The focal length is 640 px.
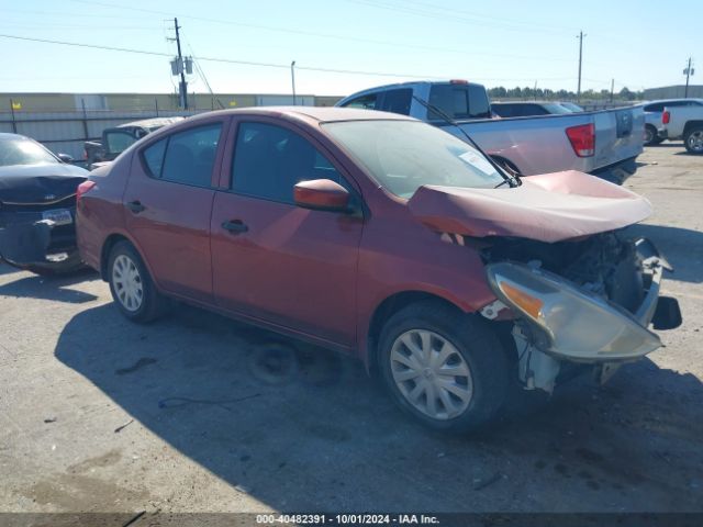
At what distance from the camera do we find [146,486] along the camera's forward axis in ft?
10.3

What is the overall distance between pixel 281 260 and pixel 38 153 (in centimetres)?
590

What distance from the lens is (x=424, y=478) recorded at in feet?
10.3

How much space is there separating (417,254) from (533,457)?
121 cm

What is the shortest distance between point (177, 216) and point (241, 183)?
67 cm

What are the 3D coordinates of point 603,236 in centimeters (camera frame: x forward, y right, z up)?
(375, 148, 16)

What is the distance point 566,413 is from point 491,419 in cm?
66

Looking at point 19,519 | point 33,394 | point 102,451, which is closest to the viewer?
point 19,519

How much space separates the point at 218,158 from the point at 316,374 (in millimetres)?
1673

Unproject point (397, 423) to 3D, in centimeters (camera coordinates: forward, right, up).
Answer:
(368, 26, -92)

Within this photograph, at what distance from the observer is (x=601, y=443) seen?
11.2 feet

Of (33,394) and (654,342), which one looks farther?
(33,394)

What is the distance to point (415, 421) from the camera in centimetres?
361

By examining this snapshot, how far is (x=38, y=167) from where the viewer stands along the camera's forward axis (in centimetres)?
775

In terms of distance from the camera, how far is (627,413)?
3740 mm

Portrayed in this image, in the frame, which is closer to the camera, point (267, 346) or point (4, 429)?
point (4, 429)

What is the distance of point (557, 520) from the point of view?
110 inches

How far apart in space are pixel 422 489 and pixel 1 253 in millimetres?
5315

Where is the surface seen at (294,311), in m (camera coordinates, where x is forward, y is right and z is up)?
(4.06, -0.36, -0.30)

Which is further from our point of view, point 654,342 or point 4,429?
point 4,429

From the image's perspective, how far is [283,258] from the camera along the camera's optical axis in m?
4.02

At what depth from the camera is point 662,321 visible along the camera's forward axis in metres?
4.09

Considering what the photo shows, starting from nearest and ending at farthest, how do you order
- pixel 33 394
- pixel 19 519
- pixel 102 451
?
pixel 19 519 < pixel 102 451 < pixel 33 394
